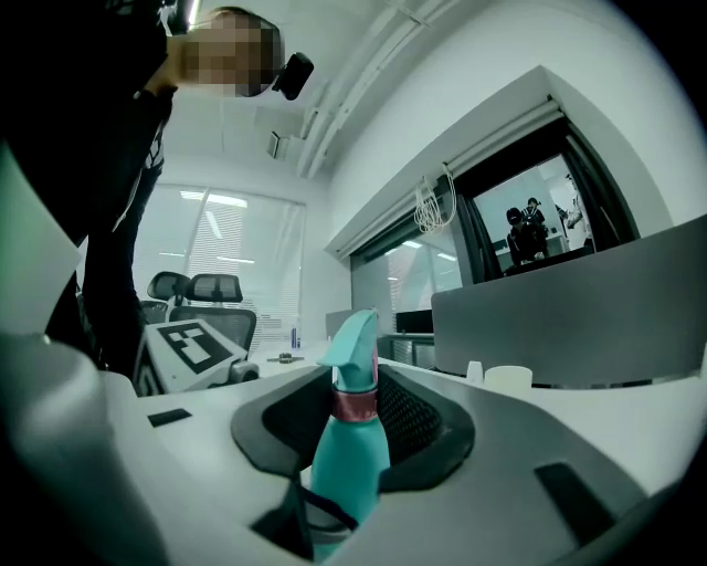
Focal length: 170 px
- How do the pink collar located at (x=355, y=404) and the point at (x=249, y=308) compare, which is closer to the camera?
= pink collar located at (x=355, y=404)
